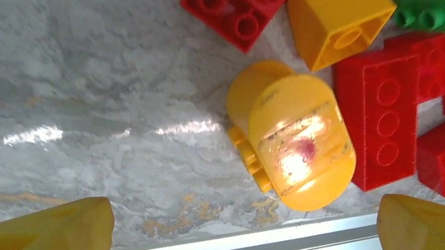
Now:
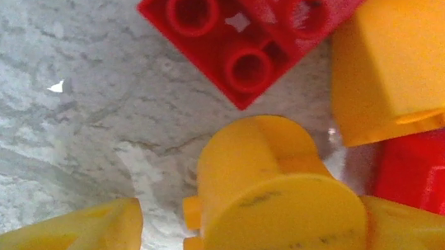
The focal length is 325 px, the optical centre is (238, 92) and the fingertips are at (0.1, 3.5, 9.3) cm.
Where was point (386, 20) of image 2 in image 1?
out of view
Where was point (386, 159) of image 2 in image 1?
[338, 76]
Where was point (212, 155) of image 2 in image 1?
[231, 93]
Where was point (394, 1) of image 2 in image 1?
out of view
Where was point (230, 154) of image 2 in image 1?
[245, 84]
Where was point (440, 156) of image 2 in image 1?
[366, 61]
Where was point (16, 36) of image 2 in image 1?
[99, 40]
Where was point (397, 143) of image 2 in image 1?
[342, 64]
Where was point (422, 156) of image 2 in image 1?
[357, 65]
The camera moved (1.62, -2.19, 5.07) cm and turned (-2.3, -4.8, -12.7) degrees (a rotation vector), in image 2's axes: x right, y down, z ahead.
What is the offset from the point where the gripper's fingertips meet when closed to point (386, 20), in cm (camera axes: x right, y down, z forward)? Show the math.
Same point in image 1: out of view, so can't triangulate
Depth by eye ~ 7.3 cm
Right of the camera = (x - centre x) * depth / focal length = (386 - 238) * 7.3 / 325 = 3.3 cm
Down from the camera = (y - centre y) * depth / focal length = (20 - 92) * 7.3 / 325 = -1.6 cm
Offset = (right, down, depth) - fingertips = (3.3, -1.6, 7.3) - (0.1, 3.5, 9.3) = (3.2, -5.1, -2.0) cm
If I closed now, would that point be between the fingertips? no
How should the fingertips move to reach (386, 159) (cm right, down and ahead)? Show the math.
Same point in image 1: (338, 76)
Lens distortion: small
Corrected for the turn = (338, 76) rotated by (2.3, 4.8, 12.7) degrees = (371, 88)
Parallax in y = 88 - 159 = -71 px
Pixels from centre = 88 - 92 = -4 px
Depth = (focal length * move down - pixels from centre * move ahead) / parallax = (325 * (-2.19) - (-4) * 5.07) / (-71) = (-711.75 - (-20.28)) / (-71) = -691.47 / (-71) = 9.7 cm
Right of the camera = (x - centre x) * depth / focal length = (386 - 238) * 9.7 / 325 = 4.4 cm
Down from the camera = (y - centre y) * depth / focal length = (159 - 92) * 9.7 / 325 = 2.0 cm
Offset = (right, down, depth) - fingertips = (4.4, 2.0, 9.7) - (0.1, 3.5, 9.3) = (4.3, -1.5, 0.4) cm
If I closed now, would that point be between the fingertips? maybe
